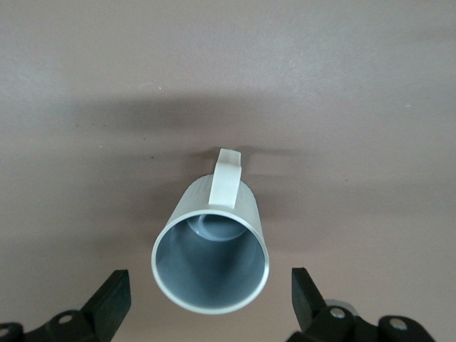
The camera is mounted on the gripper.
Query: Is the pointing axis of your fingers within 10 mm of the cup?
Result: no
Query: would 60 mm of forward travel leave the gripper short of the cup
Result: yes
